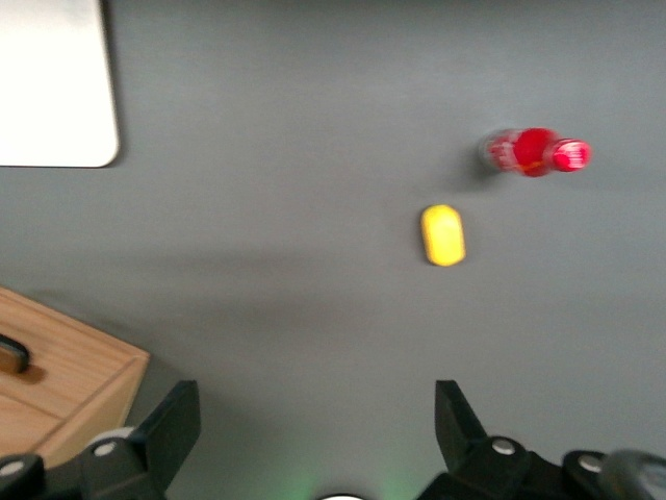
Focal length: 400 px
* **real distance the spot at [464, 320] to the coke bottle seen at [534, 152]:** 27.8 cm
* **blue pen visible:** nope
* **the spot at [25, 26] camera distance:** 49.4 cm
